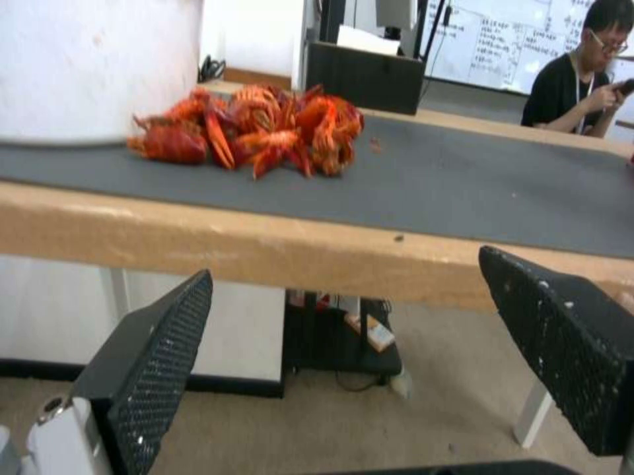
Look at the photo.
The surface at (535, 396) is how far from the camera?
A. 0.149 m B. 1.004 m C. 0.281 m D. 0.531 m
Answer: B
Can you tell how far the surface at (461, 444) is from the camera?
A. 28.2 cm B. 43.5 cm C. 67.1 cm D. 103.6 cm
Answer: D
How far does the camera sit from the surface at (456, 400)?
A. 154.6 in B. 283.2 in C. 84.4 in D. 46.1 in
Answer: D
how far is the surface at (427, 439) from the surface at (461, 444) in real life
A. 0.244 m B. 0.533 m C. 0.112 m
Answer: C
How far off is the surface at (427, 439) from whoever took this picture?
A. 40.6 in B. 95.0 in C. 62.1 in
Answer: A
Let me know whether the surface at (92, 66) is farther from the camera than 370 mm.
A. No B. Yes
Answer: A
